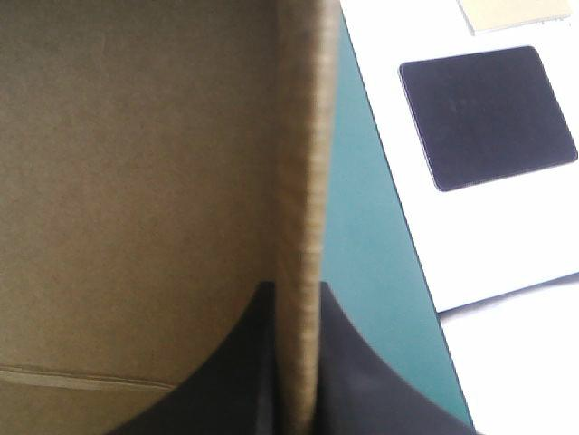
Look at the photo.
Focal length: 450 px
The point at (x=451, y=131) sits 17in from the camera.
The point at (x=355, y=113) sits 16in from the camera.
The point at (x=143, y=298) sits 6in from the camera.
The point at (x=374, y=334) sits 14in from the camera.
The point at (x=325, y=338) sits 3in from the camera.
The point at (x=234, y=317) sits 6in from the camera.
